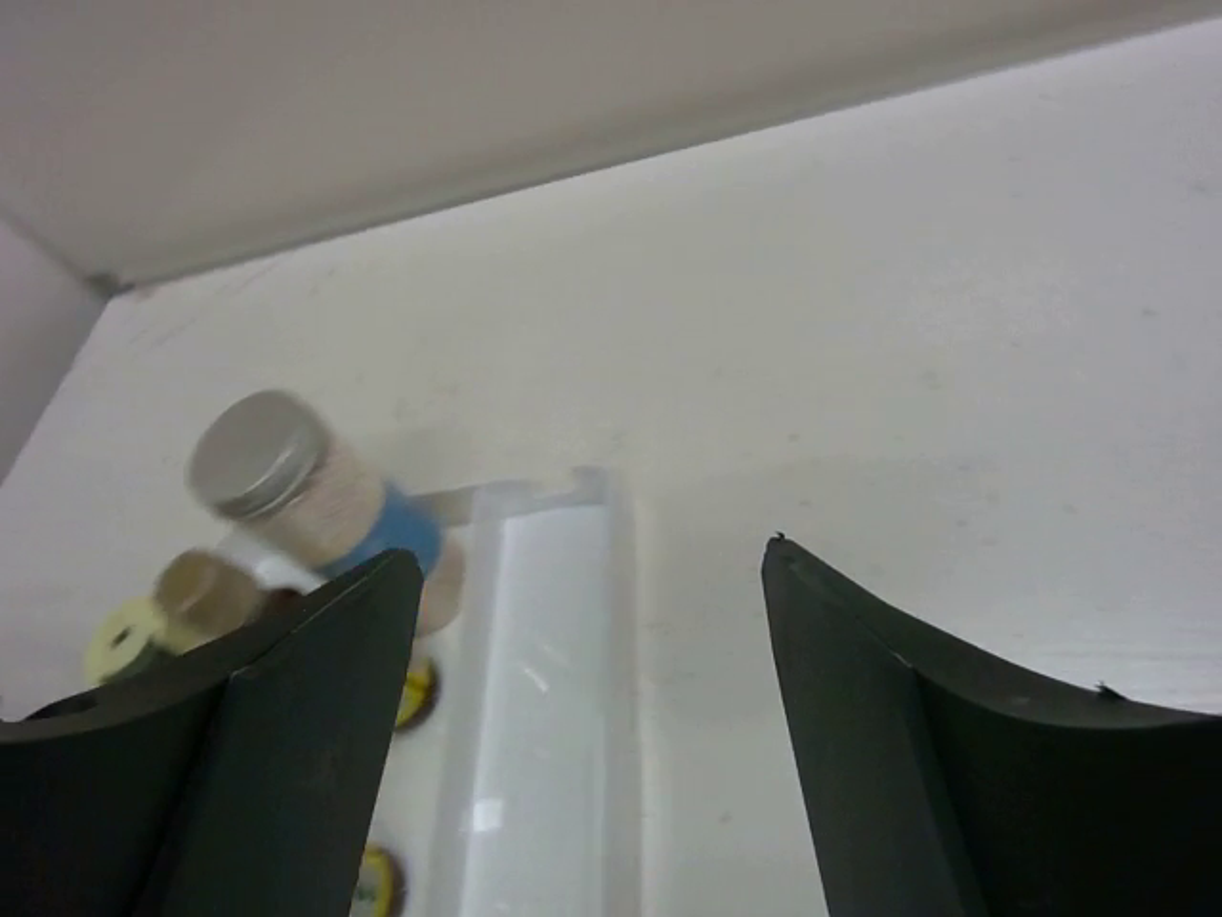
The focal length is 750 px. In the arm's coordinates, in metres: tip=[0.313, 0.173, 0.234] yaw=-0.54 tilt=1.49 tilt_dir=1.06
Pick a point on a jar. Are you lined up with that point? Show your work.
Jar: pixel (270, 469)
Where the gripper would land, going straight down: (792, 786)
Error right in the picture ≈ -0.167 m
Error up in the picture ≈ 0.105 m
Picture right, in the arm's axes = (cos(yaw), sin(yaw)) = (cos(-0.54), sin(-0.54)) = (0.858, -0.514)
Picture up, in the arm's axes = (-sin(yaw), cos(yaw)) = (0.514, 0.858)
Move = error right × picture right + error up × picture up = -0.167 × (0.858, -0.514) + 0.105 × (0.514, 0.858) = (-0.089, 0.176) m
New position = tip + move = (0.313, 0.173) + (-0.089, 0.176) = (0.224, 0.349) m
Distance to move = √((-0.089)² + 0.176²) = 0.197 m
Lined up (within 0.02 m)? 0.197 ≥ 0.02, so no
